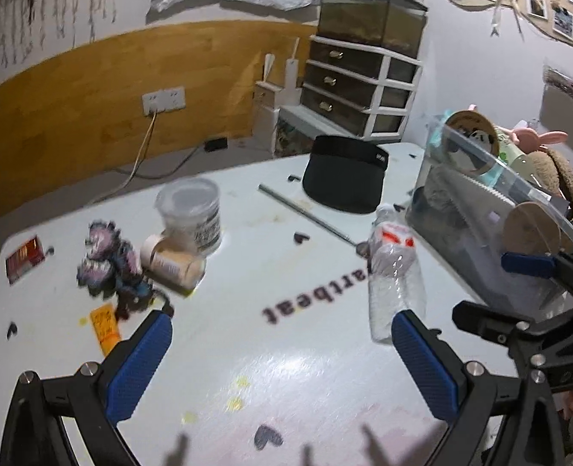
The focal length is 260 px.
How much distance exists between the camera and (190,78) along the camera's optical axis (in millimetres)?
837

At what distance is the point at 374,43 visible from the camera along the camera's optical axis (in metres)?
0.55

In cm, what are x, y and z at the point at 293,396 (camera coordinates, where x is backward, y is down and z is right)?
(-24.0, 17.3, 0.9)

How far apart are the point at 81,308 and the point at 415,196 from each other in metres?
0.58

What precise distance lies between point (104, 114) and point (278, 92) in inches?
26.40

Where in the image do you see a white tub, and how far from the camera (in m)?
(192, 212), 0.309 m

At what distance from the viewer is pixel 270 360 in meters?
0.27

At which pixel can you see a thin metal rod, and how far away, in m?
(306, 213), 0.453 m

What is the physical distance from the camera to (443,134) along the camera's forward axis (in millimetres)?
326

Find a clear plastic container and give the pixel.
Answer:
(490,219)

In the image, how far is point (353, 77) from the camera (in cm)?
64.5

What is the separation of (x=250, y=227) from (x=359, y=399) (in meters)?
0.30

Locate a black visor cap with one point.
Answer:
(344, 178)

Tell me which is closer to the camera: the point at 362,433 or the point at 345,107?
the point at 362,433

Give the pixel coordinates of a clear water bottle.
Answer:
[395, 274]

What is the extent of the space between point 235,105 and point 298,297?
37.18 inches

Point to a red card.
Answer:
(25, 252)

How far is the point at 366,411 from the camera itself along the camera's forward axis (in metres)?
0.23

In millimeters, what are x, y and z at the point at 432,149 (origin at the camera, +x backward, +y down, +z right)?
(-362, -135, 236)

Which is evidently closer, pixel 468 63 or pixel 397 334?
pixel 397 334

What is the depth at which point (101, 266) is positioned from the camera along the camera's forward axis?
11.53 inches

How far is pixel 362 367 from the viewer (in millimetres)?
269

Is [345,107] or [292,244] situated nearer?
[292,244]
